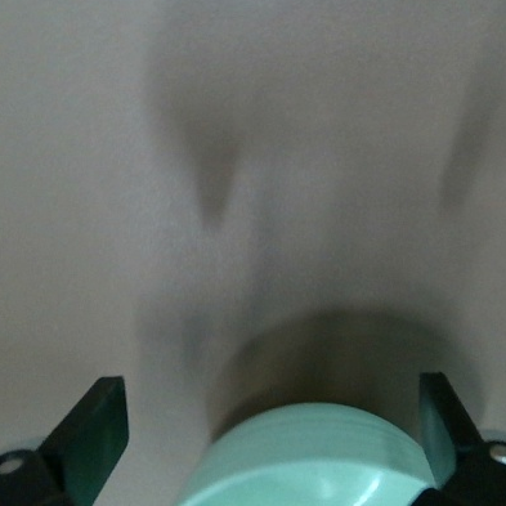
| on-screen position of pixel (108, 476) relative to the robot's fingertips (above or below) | Below. |
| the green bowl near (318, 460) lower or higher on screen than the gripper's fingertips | Lower. |
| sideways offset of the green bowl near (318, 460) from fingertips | Right 14 mm. |
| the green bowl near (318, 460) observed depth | 170 mm. |
